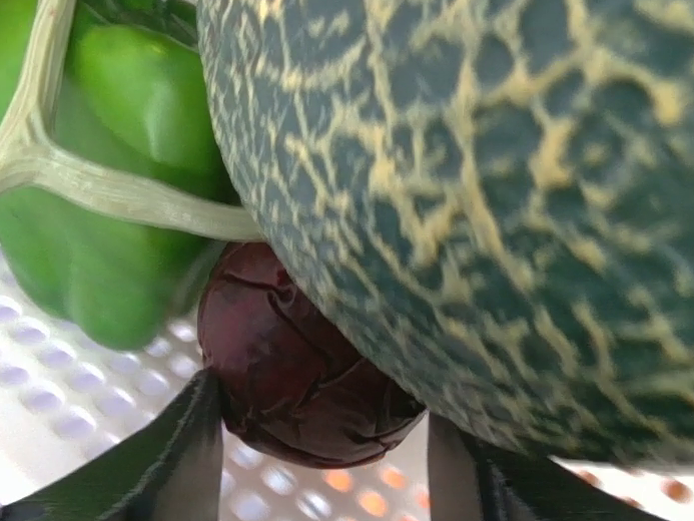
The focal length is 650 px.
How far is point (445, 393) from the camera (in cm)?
8.1
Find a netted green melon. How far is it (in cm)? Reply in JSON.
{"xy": [595, 155], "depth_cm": 4.6}
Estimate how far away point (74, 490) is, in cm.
8.4
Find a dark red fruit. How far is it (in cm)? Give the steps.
Pixel: (319, 411)
Edge pixels: (204, 291), (368, 462)
Size in pixels = √((368 - 204)² + (462 - 291)²) = 237 px
Physical size ≈ 4.9 cm
Depth = focal length · physical size / size in pixels = 650 · 4.9 / 237 = 13.4 cm
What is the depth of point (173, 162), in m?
0.13
